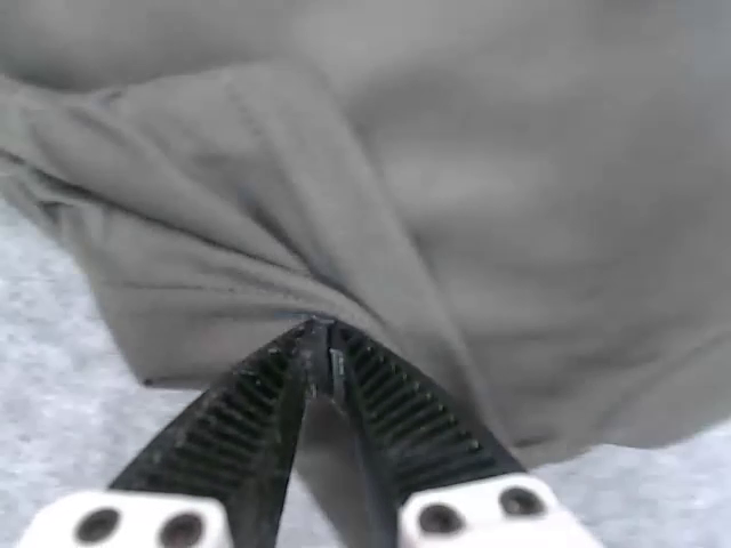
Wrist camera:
Tell me the distance from the camera to the surface at [153, 58]. I need it in cm.
=> 10.8 cm
Does the photo show an olive shirt?
=> yes
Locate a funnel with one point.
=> no funnel visible
